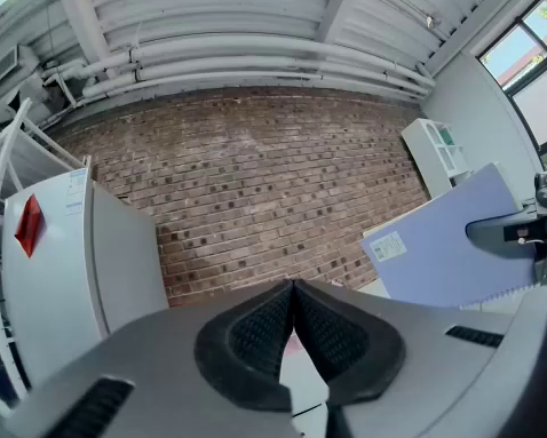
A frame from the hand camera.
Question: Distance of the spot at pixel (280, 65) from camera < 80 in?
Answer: Yes

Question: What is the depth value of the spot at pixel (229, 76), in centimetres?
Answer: It's roughly 105.5 cm from the lens.

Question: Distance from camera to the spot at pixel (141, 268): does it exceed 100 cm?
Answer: No

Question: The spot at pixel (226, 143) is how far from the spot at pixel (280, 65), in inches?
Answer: About 31.4 in apart.

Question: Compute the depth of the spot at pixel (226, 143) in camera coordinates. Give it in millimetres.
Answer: The depth is 1108 mm.

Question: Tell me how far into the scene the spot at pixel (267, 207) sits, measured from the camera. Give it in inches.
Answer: The spot at pixel (267, 207) sits about 42.2 in away.

